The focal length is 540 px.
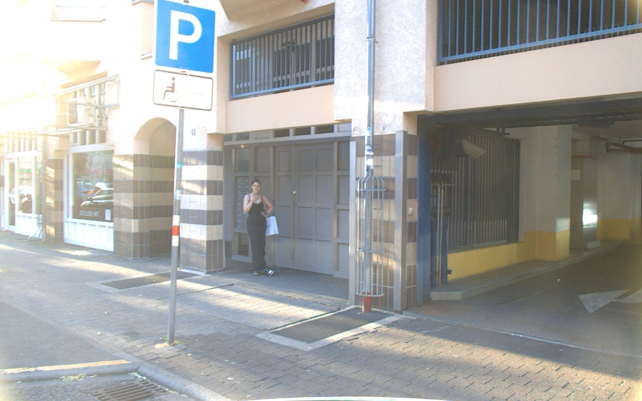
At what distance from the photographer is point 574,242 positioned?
11586 millimetres

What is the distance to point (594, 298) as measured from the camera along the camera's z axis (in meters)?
7.21

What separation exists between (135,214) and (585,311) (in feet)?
27.1

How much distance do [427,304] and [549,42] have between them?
126 inches

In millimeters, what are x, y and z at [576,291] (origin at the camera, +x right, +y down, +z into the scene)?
(3564, 1277, 7692)

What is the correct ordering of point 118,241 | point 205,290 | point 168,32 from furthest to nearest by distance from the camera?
point 118,241
point 205,290
point 168,32

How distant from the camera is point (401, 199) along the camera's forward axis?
20.9ft

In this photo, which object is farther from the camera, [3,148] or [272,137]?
[3,148]

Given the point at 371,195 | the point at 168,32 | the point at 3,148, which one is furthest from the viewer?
the point at 3,148

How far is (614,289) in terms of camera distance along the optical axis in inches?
305

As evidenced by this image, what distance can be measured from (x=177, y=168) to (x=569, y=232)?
28.2ft

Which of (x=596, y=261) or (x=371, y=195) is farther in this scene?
(x=596, y=261)

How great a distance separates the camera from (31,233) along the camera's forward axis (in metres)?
15.2

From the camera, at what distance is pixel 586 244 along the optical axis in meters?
11.5

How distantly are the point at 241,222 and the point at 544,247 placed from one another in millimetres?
5811

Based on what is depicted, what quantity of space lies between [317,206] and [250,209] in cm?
116

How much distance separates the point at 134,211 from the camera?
1083 cm

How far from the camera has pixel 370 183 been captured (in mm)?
6475

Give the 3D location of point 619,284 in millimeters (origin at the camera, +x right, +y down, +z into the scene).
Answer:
(4450, 1259, 8201)

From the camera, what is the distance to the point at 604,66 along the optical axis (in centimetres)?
507

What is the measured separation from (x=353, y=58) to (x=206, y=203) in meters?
3.76

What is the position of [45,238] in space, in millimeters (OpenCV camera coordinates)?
(-7076, 991, 13616)

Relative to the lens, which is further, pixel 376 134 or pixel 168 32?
pixel 376 134
